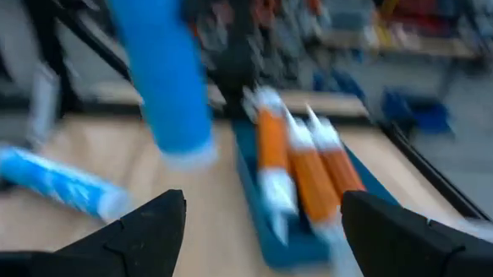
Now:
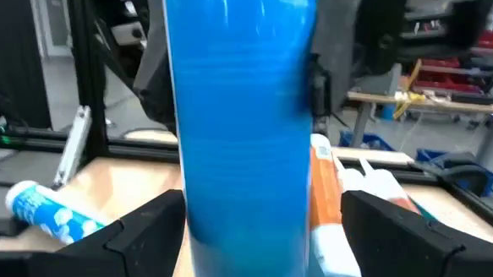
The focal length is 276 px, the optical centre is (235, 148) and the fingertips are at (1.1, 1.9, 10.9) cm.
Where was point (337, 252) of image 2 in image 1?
[277, 192]
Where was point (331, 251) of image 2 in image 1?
[273, 192]
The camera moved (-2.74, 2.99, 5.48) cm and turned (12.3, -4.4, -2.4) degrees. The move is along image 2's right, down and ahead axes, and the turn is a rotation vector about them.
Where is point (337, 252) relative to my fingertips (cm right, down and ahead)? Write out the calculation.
Same point in image 1: (277, 192)
Lens distortion: small
Corrected for the turn = (277, 192) rotated by (-12.3, 4.4, 2.4) degrees = (299, 260)
Parallax in x = 299 - 337 = -38 px
Pixels from centre = 299 - 235 = 64 px
Depth = (focal length × move right - pixels from centre × move ahead) / parallax = (276 × (-2.74) - 64 × 5.48) / (-38) = (-756.24 - 350.72) / (-38) = -1106.96 / (-38) = 29.1 cm
Right of the camera = (x - centre x) × depth / focal length = (337 - 235) × 29.1 / 276 = 10.8 cm
Down from the camera = (y - centre y) × depth / focal length = (252 - 148) × 29.1 / 276 = 11.0 cm
From the fingertips = (right, down, depth) - fingertips = (10.8, 11.0, 29.1) - (1.1, 1.9, 10.9) = (9.7, 9.1, 18.2) cm
Between the fingers? no
